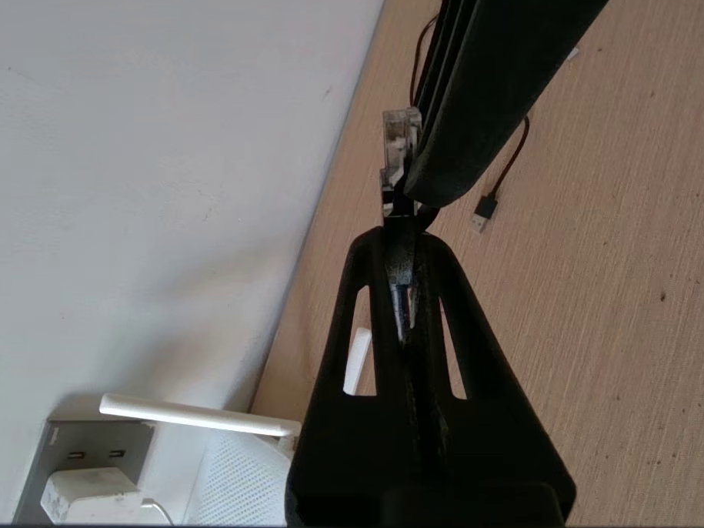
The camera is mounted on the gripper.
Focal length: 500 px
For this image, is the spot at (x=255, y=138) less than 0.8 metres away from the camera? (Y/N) Y
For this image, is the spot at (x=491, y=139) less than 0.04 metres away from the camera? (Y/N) N
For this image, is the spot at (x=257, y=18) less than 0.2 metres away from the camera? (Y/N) N
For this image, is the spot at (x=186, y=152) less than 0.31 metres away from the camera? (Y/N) N
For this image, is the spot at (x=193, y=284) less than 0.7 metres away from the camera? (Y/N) Y
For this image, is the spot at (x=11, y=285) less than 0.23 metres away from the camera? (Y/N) N
